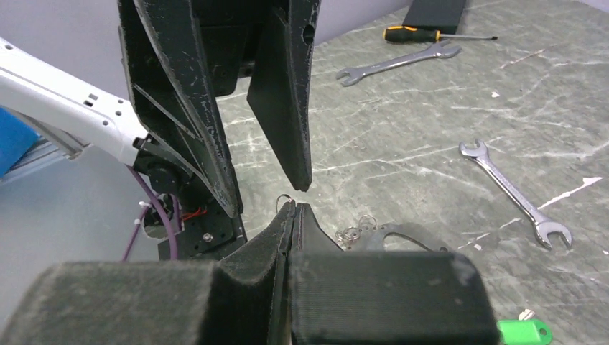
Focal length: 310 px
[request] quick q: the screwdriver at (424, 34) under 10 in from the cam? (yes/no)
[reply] No
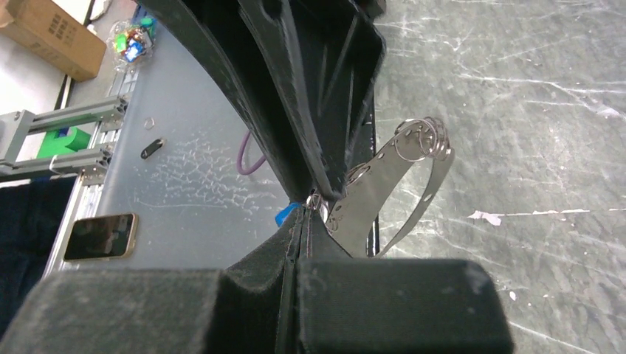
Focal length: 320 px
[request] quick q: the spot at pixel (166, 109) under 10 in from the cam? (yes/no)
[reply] No
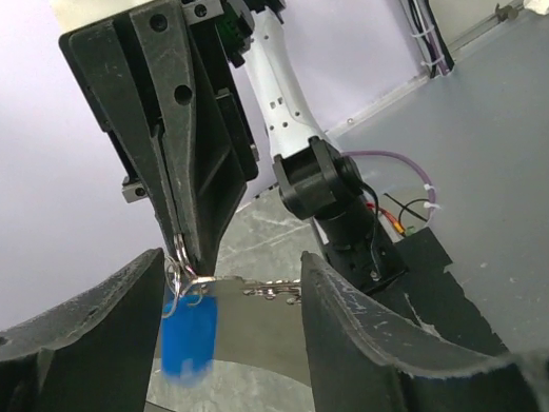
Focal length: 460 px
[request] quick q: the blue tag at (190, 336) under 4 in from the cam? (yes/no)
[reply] No
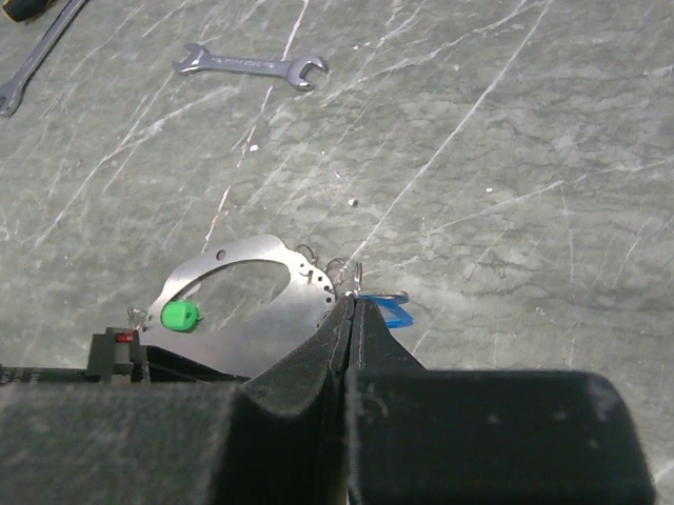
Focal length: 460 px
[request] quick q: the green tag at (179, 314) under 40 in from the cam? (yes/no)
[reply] Yes
